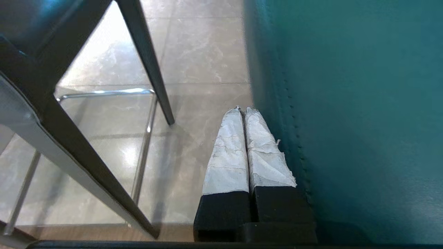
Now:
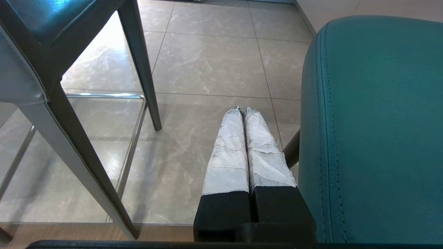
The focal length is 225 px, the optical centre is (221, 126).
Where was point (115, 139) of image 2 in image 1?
[128, 136]
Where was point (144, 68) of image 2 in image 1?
[152, 62]
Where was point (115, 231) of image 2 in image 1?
[135, 231]
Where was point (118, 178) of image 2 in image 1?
[134, 177]
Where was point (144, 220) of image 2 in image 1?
[163, 219]
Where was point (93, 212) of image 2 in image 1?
[112, 212]
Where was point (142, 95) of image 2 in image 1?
[151, 89]
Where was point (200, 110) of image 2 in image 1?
[213, 100]
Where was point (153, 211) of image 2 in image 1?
[172, 209]
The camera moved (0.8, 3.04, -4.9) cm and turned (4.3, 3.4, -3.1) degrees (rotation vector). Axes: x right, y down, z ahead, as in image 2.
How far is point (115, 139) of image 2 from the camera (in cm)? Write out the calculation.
In image 1: (128, 136)
Lens distortion: small
Without the rotation = (128, 136) rotated by (-4.3, -3.4, 3.1) degrees = (111, 148)
Parallax in y = 148 − 139 = 9 px, too small to triangulate
Depth ≈ 91.0 cm
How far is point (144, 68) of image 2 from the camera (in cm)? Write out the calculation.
In image 1: (152, 62)
Lens distortion: small
Without the rotation = (152, 62) rotated by (-4.3, -3.4, 3.1) degrees = (142, 75)
Parallax in y = 75 − 68 = 7 px, too small to triangulate
Depth ≈ 72.4 cm
